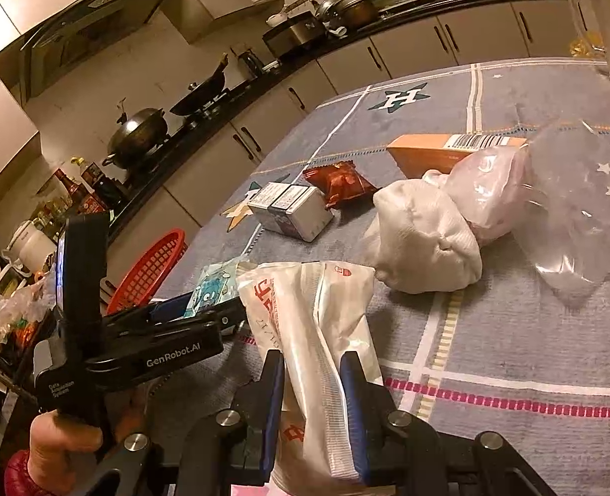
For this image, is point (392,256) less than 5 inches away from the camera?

No.

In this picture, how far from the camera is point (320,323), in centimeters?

Roughly 11.7 centimeters.

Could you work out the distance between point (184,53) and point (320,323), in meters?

Roughly 1.966 meters.

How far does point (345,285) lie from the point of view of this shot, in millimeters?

Roughly 129 millimeters.

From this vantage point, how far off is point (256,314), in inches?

Roughly 5.4 inches.

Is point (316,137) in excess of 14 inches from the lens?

Yes.

